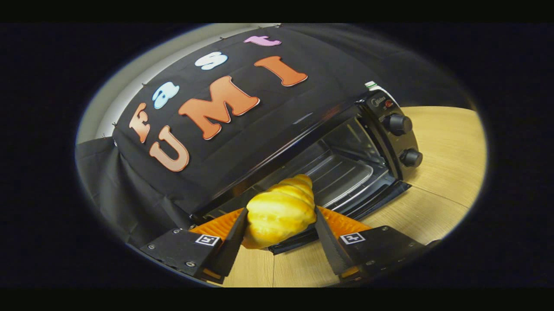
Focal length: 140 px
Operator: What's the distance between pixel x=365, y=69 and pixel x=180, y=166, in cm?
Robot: 119 cm.
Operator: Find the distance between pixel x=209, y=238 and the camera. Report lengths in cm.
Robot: 7 cm.
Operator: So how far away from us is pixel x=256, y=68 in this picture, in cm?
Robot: 50 cm.
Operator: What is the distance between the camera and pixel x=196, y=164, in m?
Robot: 0.56 m.
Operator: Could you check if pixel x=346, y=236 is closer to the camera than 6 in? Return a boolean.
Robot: True
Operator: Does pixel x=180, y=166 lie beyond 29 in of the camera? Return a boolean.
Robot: False
